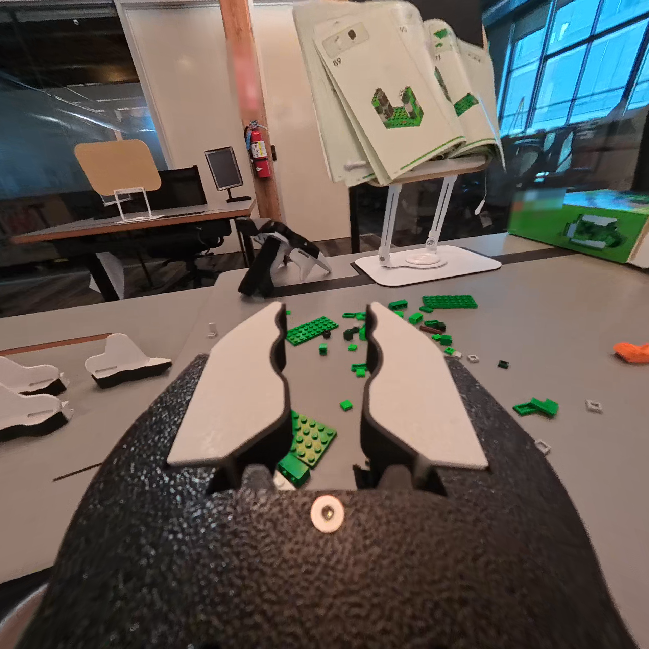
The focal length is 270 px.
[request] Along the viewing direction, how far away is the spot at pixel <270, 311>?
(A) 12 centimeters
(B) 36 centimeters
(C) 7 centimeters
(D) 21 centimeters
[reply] (A)
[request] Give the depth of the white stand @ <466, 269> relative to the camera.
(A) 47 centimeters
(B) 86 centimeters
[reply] (A)
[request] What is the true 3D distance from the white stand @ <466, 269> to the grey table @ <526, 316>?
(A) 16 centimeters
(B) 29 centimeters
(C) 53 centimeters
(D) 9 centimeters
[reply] (A)
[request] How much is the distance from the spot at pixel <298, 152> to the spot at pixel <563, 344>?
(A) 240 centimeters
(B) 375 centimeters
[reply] (B)
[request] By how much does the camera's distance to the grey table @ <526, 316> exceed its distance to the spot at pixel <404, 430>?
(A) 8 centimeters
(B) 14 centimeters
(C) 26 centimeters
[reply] (C)
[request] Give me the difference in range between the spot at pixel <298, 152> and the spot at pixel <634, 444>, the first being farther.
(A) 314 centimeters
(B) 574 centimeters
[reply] (A)
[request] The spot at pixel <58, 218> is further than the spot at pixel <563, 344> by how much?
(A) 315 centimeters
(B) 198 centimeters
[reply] (A)
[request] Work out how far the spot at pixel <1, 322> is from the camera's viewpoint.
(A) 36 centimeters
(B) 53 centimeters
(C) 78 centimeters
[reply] (B)
